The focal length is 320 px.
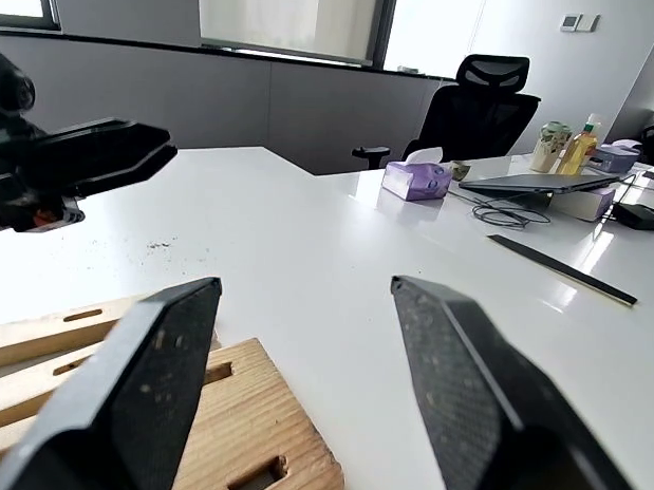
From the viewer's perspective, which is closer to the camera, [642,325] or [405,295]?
[405,295]

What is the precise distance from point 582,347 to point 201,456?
1.349ft

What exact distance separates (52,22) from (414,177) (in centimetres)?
131.3

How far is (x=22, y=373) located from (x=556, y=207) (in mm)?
975

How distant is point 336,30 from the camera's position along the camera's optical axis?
1736 mm

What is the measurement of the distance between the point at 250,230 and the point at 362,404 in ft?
1.075

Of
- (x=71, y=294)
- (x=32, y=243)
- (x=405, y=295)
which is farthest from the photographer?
(x=32, y=243)

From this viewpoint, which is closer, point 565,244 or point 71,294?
point 71,294

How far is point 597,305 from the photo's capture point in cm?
45.3

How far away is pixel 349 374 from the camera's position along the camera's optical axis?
293mm

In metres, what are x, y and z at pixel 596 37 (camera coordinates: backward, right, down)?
(-1.742, 1.375, -1.056)

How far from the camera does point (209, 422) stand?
21.3 centimetres

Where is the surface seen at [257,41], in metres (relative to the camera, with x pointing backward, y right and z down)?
(-1.522, -0.319, -0.926)

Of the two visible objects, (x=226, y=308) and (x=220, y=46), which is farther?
(x=220, y=46)

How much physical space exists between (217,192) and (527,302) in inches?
21.53

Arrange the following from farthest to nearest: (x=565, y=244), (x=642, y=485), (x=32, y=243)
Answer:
(x=565, y=244)
(x=32, y=243)
(x=642, y=485)

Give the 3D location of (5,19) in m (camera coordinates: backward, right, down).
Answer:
(-0.991, -1.034, -0.731)

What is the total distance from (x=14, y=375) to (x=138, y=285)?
5.77 inches

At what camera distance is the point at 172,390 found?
0.231ft

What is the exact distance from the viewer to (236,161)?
0.812 metres

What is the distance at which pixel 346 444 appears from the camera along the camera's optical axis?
0.776ft

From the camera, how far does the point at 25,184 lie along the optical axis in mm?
164

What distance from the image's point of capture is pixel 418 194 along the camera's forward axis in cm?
73.8
